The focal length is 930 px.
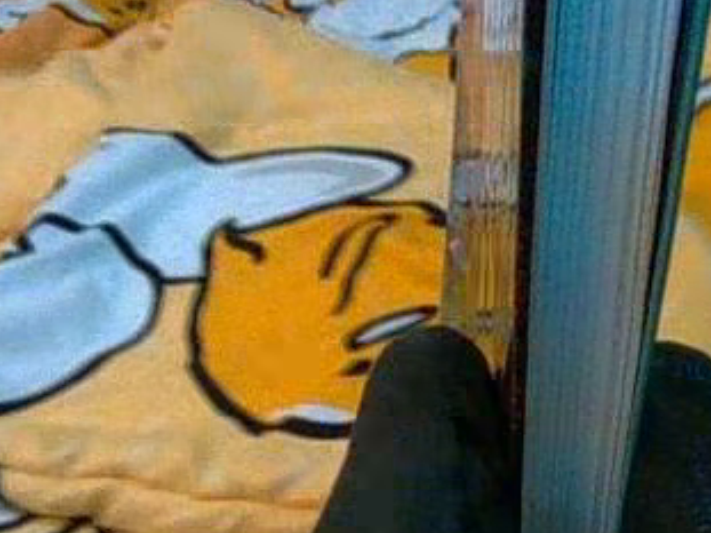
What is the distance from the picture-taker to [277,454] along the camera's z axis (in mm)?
287

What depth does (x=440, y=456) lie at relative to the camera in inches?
2.66

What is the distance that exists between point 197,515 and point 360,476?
232 mm

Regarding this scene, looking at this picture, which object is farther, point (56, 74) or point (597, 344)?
point (56, 74)

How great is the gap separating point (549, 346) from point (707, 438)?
16mm

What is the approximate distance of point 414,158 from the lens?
0.40 metres

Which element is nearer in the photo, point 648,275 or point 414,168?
point 648,275

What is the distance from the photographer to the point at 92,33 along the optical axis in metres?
0.77

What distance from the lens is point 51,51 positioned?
0.75 m

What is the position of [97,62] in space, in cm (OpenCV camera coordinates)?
(-15.8, -12.6, 60.4)

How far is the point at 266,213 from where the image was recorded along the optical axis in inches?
15.72

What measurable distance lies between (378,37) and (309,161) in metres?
0.21

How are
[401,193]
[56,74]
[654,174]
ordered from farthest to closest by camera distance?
[56,74] → [401,193] → [654,174]

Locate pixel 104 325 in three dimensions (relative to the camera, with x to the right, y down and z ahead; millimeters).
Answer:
(-96, 23, 372)

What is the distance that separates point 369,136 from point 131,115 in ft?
0.46

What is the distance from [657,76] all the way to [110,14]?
31.08 inches

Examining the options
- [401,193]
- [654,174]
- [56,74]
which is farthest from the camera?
[56,74]

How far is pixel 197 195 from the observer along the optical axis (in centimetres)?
42.9

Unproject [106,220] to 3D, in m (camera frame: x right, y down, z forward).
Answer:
(-0.107, -0.019, 0.421)

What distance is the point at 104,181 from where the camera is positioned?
17.23 inches

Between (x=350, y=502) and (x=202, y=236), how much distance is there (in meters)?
0.34

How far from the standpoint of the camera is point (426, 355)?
8.2 cm
